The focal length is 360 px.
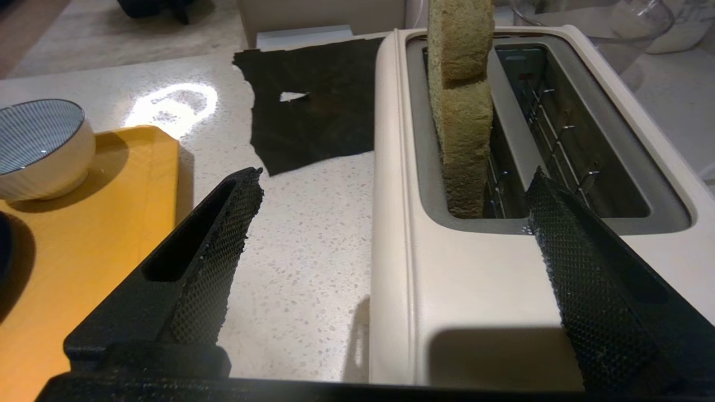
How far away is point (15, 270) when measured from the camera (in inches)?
12.00

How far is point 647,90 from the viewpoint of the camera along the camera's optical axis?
1.502ft

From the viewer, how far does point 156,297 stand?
0.235ft

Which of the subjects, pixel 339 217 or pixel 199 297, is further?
pixel 339 217

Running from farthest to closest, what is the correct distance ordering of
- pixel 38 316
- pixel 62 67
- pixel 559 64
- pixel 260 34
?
pixel 62 67
pixel 260 34
pixel 38 316
pixel 559 64

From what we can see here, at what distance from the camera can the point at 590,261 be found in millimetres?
86

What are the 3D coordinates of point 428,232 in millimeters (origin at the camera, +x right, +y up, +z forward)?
(23, -10, 122)

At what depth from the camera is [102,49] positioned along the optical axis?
2451 mm

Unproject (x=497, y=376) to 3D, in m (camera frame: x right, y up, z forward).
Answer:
(0.041, -0.051, 0.105)

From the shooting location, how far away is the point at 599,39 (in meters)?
0.362

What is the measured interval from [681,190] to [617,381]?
0.094 metres

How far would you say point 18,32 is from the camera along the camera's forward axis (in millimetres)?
2641

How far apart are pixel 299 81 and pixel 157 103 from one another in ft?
0.621

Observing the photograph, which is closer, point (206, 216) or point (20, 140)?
point (206, 216)

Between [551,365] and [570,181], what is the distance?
0.107m

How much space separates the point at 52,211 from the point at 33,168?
6.0cm

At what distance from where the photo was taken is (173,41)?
2.517 metres

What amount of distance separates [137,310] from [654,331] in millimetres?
99

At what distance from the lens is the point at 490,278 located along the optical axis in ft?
0.362

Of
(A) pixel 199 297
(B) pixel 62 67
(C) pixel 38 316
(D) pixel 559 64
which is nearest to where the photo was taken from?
(A) pixel 199 297

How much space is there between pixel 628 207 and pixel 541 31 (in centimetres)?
13.3

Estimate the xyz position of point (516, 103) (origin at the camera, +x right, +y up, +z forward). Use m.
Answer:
(0.077, 0.049, 0.176)

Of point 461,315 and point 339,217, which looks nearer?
point 461,315
